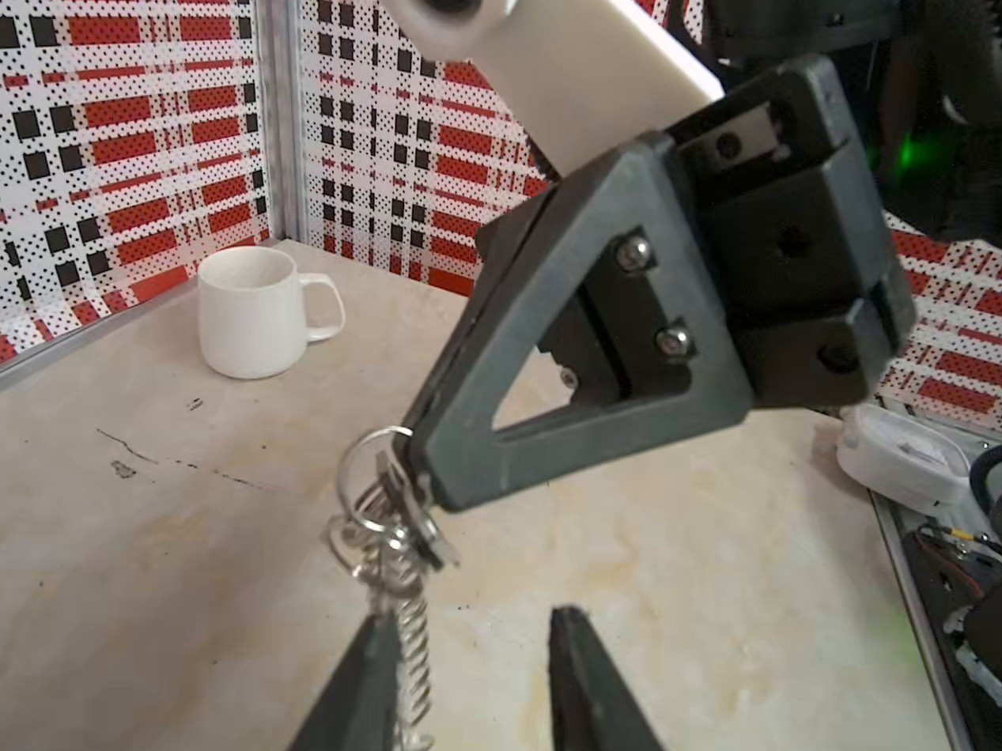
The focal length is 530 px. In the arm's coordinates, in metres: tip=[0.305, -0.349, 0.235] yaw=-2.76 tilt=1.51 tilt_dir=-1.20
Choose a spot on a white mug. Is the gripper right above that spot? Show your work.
White mug: pixel (259, 333)
Spot straight below the gripper: below the picture
Offset right in the picture ≈ -0.166 m
Offset up in the picture ≈ 0.348 m
Picture right, in the arm's axes = (cos(yaw), sin(yaw)) = (cos(-2.76), sin(-2.76)) = (-0.928, -0.372)
Picture up, in the arm's axes = (-sin(yaw), cos(yaw)) = (0.372, -0.928)
Move = offset right × picture right + offset up × picture up = -0.166 × (-0.928, -0.372) + 0.348 × (0.372, -0.928) = (0.284, -0.261) m
Target = tip + move = (0.305, -0.349) + (0.284, -0.261) = (0.589, -0.610) m
Distance to move = √(0.284² + (-0.261)²) = 0.386 m
Lined up (within 0.02 m)? 0.386 ≥ 0.02, so no
